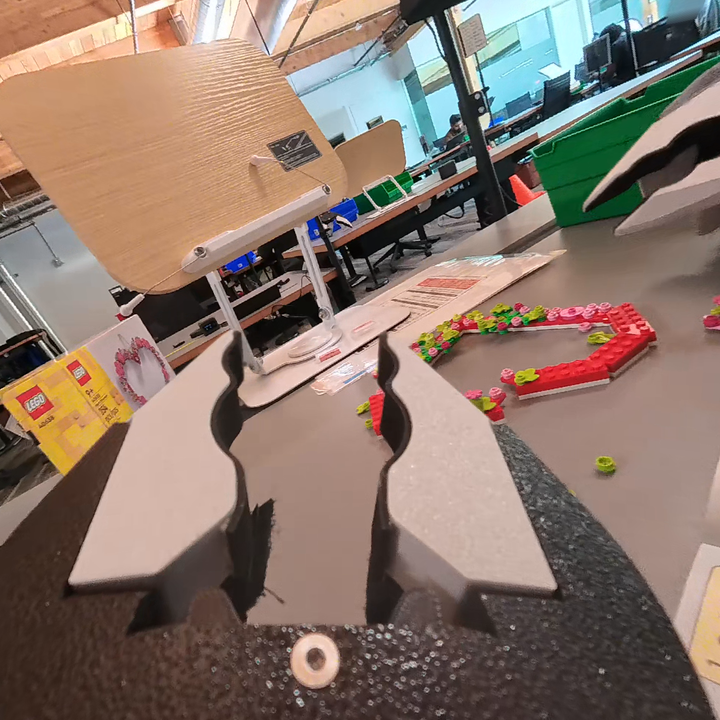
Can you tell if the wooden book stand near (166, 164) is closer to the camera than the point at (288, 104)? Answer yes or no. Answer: Yes
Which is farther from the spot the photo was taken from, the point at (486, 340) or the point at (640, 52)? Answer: point at (640, 52)
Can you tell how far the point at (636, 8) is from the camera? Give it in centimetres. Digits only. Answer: 563.3
